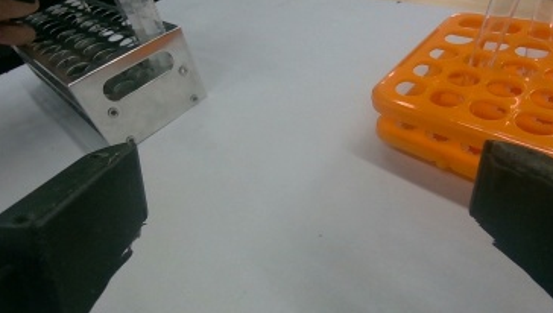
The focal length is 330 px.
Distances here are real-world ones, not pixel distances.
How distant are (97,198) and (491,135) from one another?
0.573 ft

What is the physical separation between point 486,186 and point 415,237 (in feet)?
0.372

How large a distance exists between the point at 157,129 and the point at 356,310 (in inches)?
9.00

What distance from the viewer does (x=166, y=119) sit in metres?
0.307

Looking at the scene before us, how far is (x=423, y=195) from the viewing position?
20.0 cm

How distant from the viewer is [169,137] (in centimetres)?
29.5

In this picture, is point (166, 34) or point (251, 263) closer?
point (251, 263)

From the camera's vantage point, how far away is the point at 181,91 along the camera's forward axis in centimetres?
30.6

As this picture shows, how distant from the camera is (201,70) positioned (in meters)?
0.371

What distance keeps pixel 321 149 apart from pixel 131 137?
16.6 cm

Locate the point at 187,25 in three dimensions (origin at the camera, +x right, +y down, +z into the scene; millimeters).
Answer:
(-128, -189, 475)

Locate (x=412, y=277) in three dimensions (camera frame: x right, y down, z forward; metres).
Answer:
(0.070, 0.062, 0.168)

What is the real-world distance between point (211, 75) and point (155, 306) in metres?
0.244

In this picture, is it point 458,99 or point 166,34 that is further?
point 166,34

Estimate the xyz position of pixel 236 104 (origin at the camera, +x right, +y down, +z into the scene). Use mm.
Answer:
(-38, -49, 311)

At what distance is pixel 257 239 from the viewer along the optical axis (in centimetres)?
20.3

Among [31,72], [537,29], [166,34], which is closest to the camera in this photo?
[537,29]

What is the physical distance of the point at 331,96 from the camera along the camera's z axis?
29.0cm

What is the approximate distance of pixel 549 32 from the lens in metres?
0.208

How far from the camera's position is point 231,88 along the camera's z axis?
1.087 feet

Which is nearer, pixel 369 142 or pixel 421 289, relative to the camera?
pixel 421 289

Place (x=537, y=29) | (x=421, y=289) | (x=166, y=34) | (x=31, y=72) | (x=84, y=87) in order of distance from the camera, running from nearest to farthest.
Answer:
(x=421, y=289), (x=537, y=29), (x=84, y=87), (x=166, y=34), (x=31, y=72)

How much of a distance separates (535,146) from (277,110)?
189 millimetres
